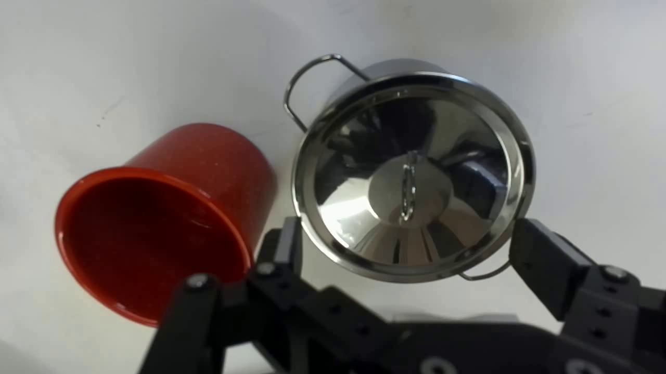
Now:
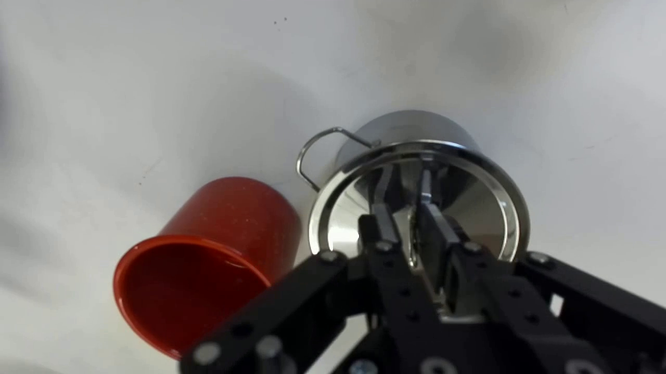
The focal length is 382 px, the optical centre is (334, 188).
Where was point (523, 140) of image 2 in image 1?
[519, 102]
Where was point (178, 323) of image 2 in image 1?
[132, 278]
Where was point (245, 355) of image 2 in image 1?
on the gripper
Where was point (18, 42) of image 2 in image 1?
out of view
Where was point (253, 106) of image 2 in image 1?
[232, 42]
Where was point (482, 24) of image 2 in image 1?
out of view
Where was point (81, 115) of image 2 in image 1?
[32, 38]
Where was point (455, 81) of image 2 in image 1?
[454, 31]
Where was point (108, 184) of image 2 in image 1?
[61, 123]
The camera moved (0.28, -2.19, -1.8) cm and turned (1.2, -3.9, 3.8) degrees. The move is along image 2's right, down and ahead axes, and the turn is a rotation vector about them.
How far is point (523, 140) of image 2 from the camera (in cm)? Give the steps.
In image 1: (519, 102)
Lens distortion: small
Corrected for the turn = (519, 102) rotated by (-1.2, 3.9, -3.8) degrees = (545, 94)
Disparity in y = 94 - 140 = -46 px
Pixels from centre = 94 - 188 = -94 px
Depth = (focal length * move down - pixels from centre * move ahead) / disparity = (382 * (-2.19) - (-94) * (-1.8)) / (-46) = (-836.58 - 169.2) / (-46) = -1005.78 / (-46) = 21.9 cm
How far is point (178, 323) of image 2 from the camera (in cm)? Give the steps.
In image 1: (132, 278)
Lens distortion: small
Corrected for the turn = (132, 278) rotated by (-1.2, 3.9, -3.8) degrees = (170, 295)
Disparity in y = 295 - 323 = -28 px
Pixels from centre = 295 - 188 = 107 px
Depth = (focal length * move down - pixels from centre * move ahead) / disparity = (382 * (-2.19) - 107 * (-1.8)) / (-28) = (-836.58 - (-192.6)) / (-28) = -643.98 / (-28) = 23.0 cm
